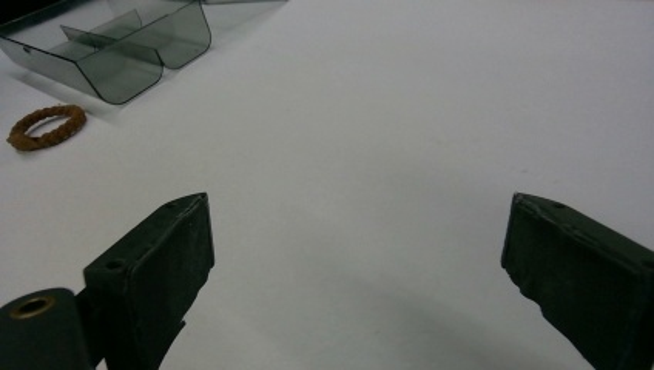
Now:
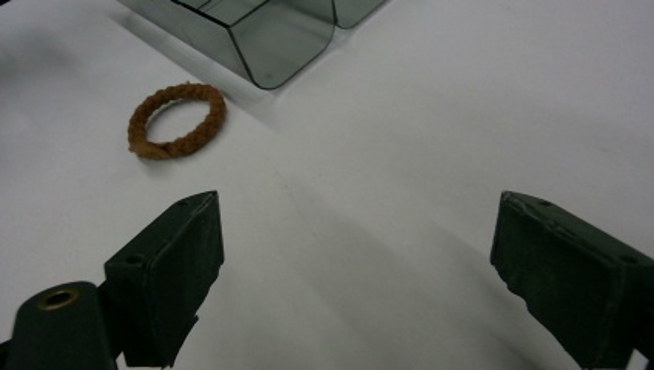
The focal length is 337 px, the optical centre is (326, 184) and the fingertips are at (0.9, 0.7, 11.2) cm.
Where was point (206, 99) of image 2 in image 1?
[71, 114]
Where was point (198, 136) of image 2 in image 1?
[60, 131]
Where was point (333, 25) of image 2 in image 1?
[162, 66]
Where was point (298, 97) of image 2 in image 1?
[138, 109]
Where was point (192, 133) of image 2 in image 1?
[55, 129]
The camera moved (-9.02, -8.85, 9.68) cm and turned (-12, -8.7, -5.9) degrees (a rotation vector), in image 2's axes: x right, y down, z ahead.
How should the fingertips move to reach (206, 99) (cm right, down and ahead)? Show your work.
In image 1: (71, 114)
Lens distortion: small
With the camera's turn undone = (71, 114) rotated by (12, 8.7, 5.9) degrees = (140, 23)
Shift in y = 23 - 99 = -76 px
Pixels from centre = 23 - 184 = -161 px
Depth = (focal length * move down - pixels from centre * move ahead) / shift = (337 * (-8.85) - (-161) * 9.68) / (-76) = (-2982.45 - (-1558.48)) / (-76) = -1423.97 / (-76) = 18.7 cm
Right of the camera = (x - centre x) * depth / focal length = (206 - 326) * 18.7 / 337 = -6.7 cm
Down from the camera = (y - centre y) * depth / focal length = (99 - 184) * 18.7 / 337 = -4.7 cm
From the fingertips = (right, down, depth) - fingertips = (-6.7, -4.7, 18.7) - (0.9, 0.7, 11.2) = (-7.6, -5.4, 7.5) cm
Would closing now pinch that exact spot? no
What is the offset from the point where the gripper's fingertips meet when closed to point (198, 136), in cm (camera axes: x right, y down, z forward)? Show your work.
In image 1: (60, 131)
Lens distortion: small
With the camera's turn undone = (60, 131) rotated by (12, 8.7, 5.9) degrees = (131, 40)
Shift in y = 40 - 136 = -96 px
Pixels from centre = 40 - 184 = -144 px
Depth = (focal length * move down - pixels from centre * move ahead) / shift = (337 * (-8.85) - (-144) * 9.68) / (-96) = (-2982.45 - (-1393.92)) / (-96) = -1588.53 / (-96) = 16.5 cm
Right of the camera = (x - centre x) * depth / focal length = (198 - 326) * 16.5 / 337 = -6.3 cm
Down from the camera = (y - centre y) * depth / focal length = (136 - 184) * 16.5 / 337 = -2.4 cm
From the fingertips = (right, down, depth) - fingertips = (-6.3, -2.4, 16.5) - (0.9, 0.7, 11.2) = (-7.2, -3.1, 5.3) cm
Would closing now pinch that exact spot? no
